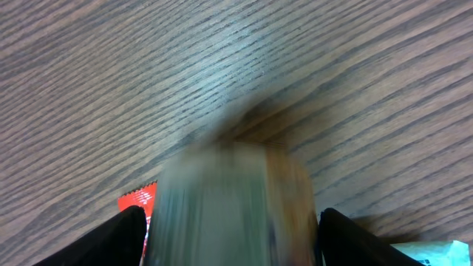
the teal packet near (439, 253) sideways correction (mm; positive means right) = +107
wrist frame vert delta from the gripper's centerline to the teal packet near (439, 253) (mm; count up as positive) = -39
the teal packet near (439, 253) depth along approach from fingertips (mm) = 16
